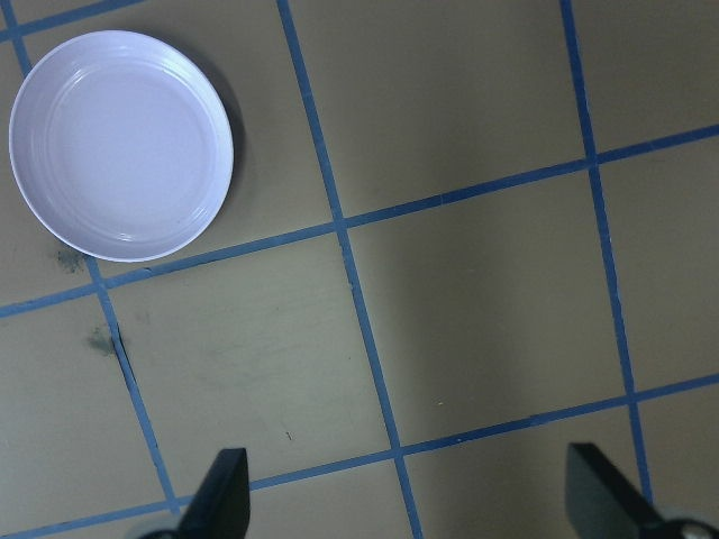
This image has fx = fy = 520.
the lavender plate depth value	475 mm
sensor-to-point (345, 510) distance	540 mm
